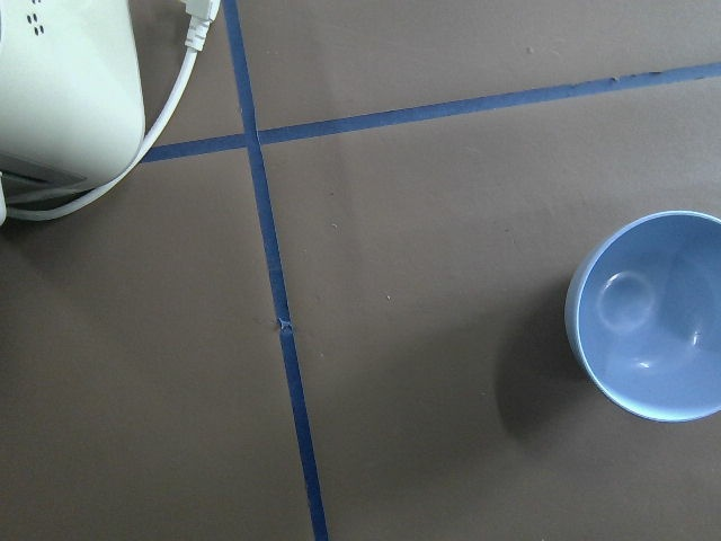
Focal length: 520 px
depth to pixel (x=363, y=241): 36.8 centimetres
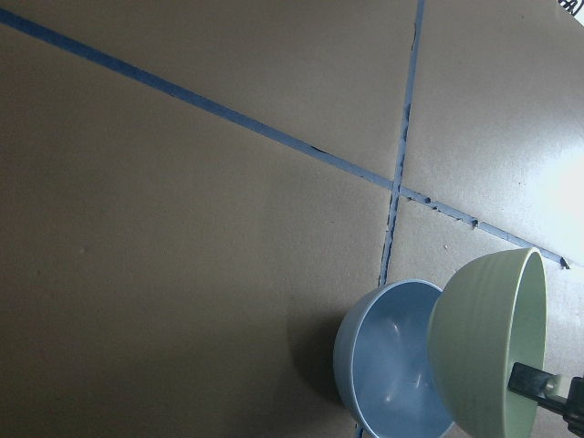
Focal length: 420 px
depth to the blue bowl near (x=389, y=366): 38.7 centimetres
